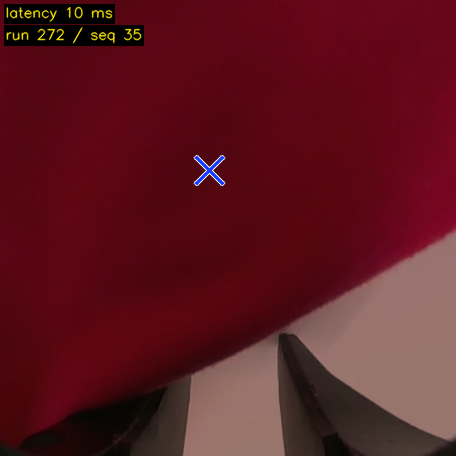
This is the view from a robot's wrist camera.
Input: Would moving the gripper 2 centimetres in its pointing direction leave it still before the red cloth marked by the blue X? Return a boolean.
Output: false
